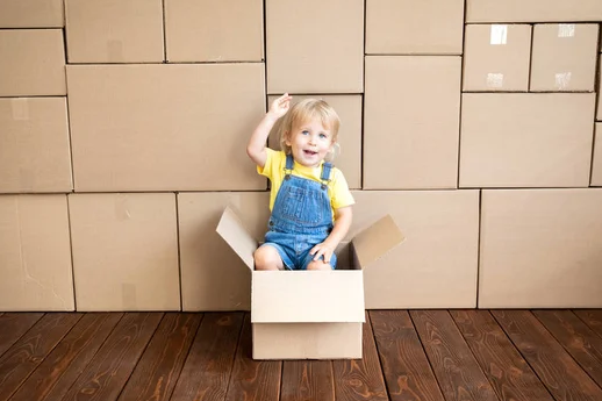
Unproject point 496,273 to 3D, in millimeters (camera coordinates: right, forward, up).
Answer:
(684, 1941, -256)

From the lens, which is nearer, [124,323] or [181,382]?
[181,382]

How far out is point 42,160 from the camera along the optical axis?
1856 mm

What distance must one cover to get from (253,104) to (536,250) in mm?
1094

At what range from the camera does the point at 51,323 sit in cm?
187

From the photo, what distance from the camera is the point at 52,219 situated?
190 centimetres

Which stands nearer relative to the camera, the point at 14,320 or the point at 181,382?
the point at 181,382

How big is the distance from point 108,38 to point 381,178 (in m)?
1.01

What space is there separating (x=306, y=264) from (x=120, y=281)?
68 cm

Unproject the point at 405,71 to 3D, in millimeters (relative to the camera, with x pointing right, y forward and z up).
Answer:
(341, 1811, 423)

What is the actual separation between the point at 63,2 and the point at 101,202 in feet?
2.17

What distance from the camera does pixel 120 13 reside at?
177 cm

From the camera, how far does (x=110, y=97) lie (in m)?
1.82

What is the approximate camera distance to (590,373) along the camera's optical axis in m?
1.53

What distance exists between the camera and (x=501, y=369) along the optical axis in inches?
61.2

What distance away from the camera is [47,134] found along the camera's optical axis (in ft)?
6.03

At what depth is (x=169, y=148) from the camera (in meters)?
1.85

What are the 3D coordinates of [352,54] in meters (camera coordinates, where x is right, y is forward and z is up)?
(0.17, 1.79, 0.48)

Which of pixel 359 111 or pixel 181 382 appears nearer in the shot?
pixel 181 382

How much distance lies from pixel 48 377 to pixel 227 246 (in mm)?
675

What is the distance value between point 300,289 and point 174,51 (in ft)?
2.88
